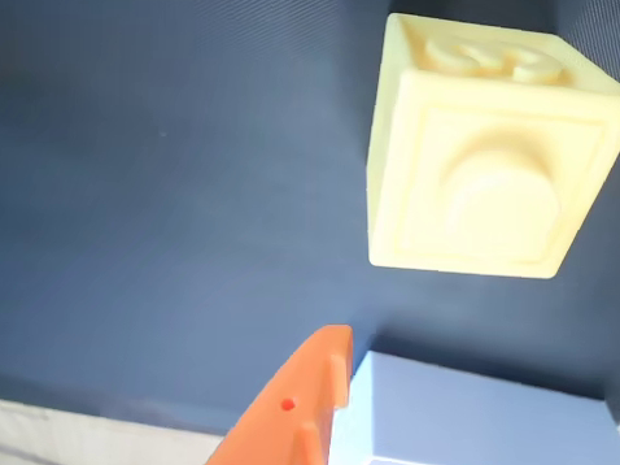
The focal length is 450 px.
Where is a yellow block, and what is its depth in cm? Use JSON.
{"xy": [501, 130], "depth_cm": 9.9}
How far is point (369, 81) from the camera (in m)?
0.14
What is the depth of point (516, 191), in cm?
10.0
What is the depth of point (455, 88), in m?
0.09
